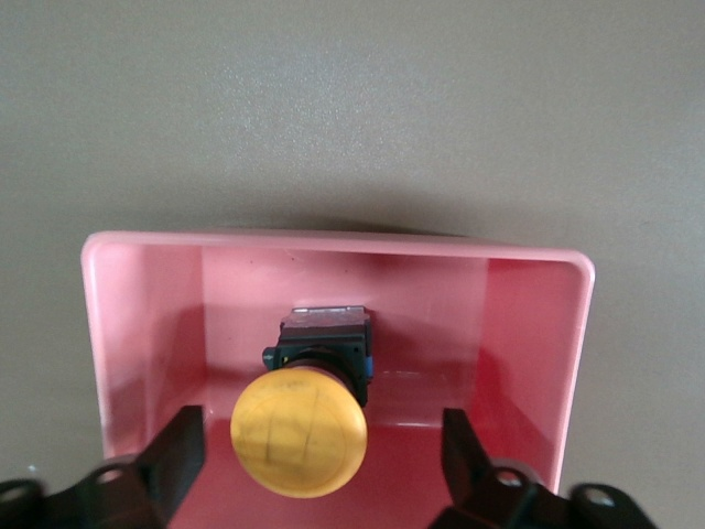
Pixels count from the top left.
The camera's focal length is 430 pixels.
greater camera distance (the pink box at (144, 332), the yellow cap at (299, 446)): the pink box
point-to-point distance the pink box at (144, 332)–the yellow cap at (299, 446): 7 centimetres
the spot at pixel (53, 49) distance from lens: 17 centimetres
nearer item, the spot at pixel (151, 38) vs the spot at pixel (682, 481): the spot at pixel (151, 38)
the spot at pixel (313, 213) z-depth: 19 centimetres
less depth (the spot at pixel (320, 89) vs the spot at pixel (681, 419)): the spot at pixel (320, 89)
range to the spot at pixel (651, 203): 19 centimetres
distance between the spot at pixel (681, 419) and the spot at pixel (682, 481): 4 centimetres
